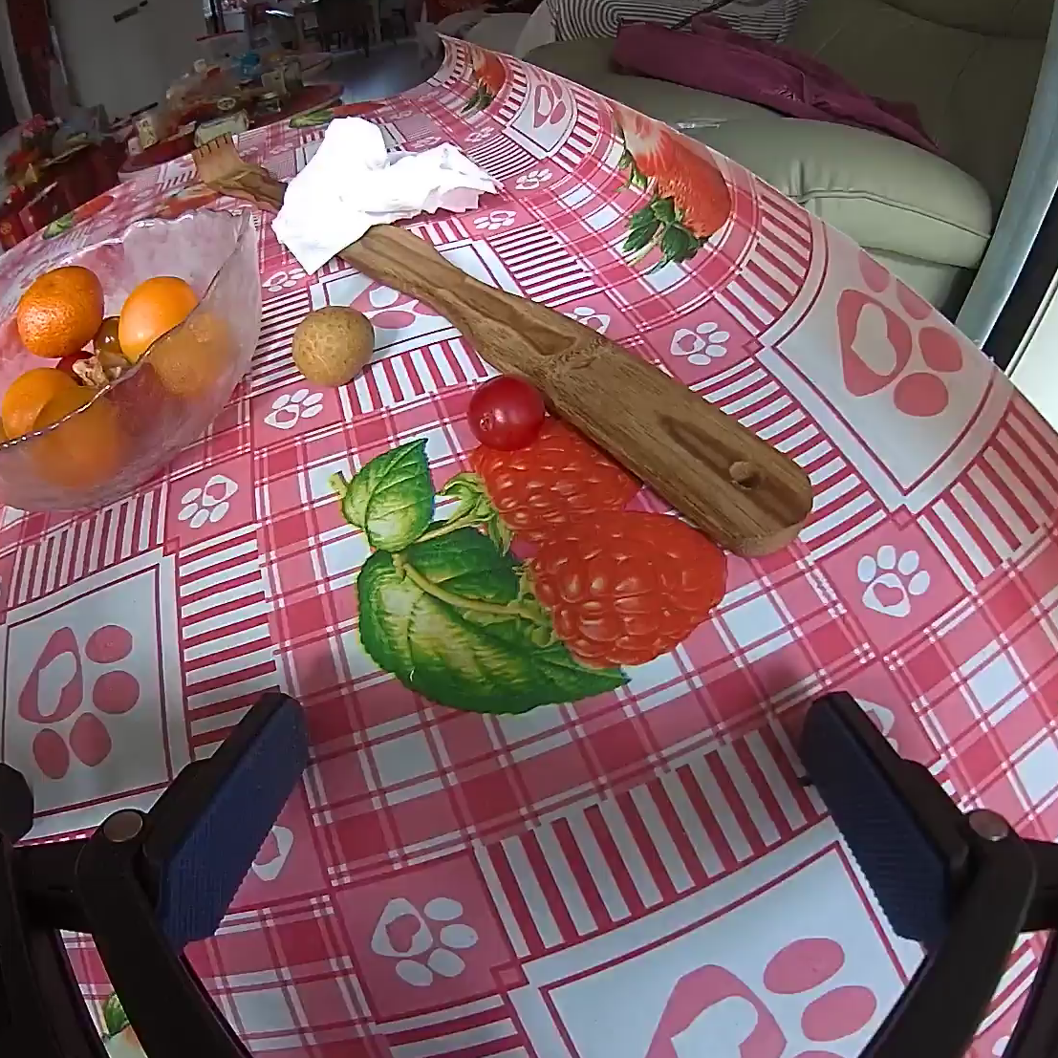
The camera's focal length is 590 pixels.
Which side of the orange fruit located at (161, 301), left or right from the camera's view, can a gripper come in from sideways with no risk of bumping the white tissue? left
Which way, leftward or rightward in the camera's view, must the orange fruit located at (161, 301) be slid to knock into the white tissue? rightward
